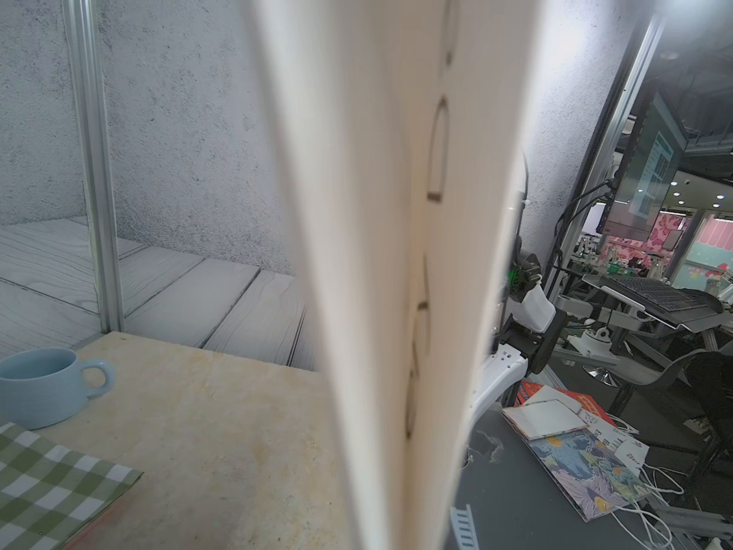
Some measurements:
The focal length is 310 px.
A string stretched from the surface at (385, 465) to the surface at (68, 405) would measure 26.7 in.
A string stretched from the surface at (540, 313) to the surface at (118, 350) would measure 34.0 in.
A string stretched from the surface at (127, 327) to the blue mug at (43, 385) would measure 12.3 in.
A string stretched from the surface at (76, 213) to the surface at (86, 341) would measure 9.9 in.
The offset in depth of the surface at (127, 327) relative to the blue mug at (43, 385) is 11.7 in.
The camera sees the surface at (86, 341) at a depth of 28.6 in.
